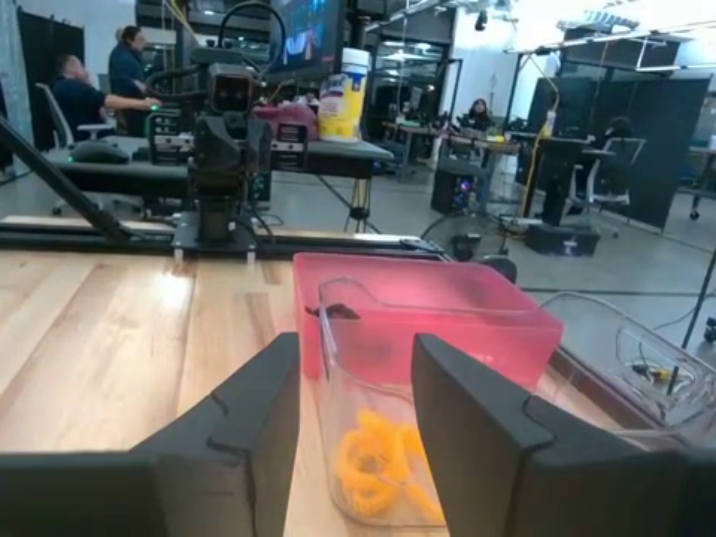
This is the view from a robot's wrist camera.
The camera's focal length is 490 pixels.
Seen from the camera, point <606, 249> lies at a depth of 4.58 metres.
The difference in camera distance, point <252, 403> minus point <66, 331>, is -0.39 metres.
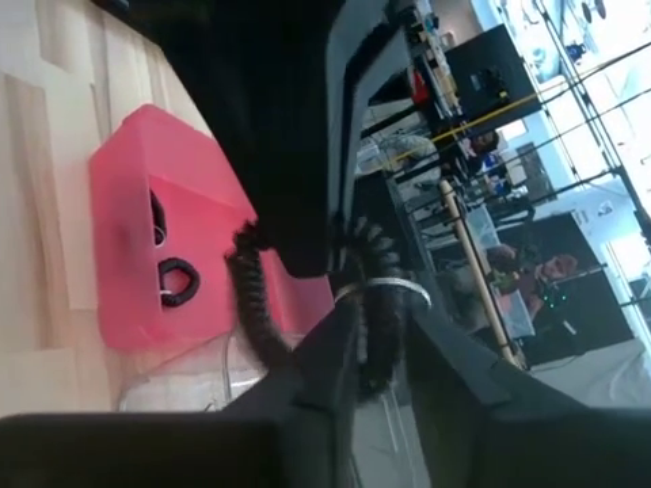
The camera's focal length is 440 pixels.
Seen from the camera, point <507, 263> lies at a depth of 2.90 metres.
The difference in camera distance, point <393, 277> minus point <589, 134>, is -3.56 metres.
